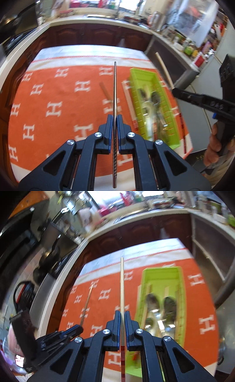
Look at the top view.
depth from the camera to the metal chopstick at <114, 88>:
15.3cm.
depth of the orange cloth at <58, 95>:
24.1cm.
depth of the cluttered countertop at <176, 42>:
65.4cm.
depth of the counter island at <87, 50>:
42.7cm.
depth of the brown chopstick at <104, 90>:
29.4cm.
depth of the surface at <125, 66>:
40.3cm.
